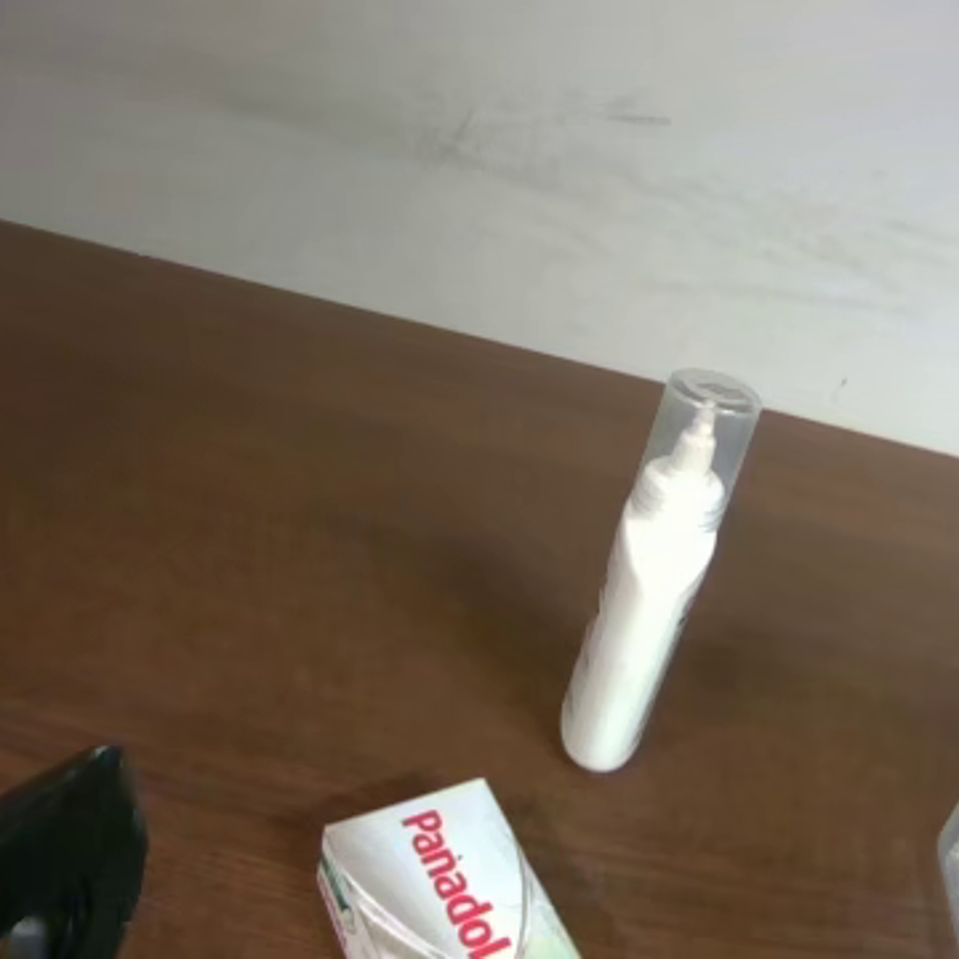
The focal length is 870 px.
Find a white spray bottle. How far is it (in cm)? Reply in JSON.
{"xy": [709, 408], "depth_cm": 25.6}
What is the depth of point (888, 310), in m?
0.590
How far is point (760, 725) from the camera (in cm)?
35.0
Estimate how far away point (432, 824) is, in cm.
24.4
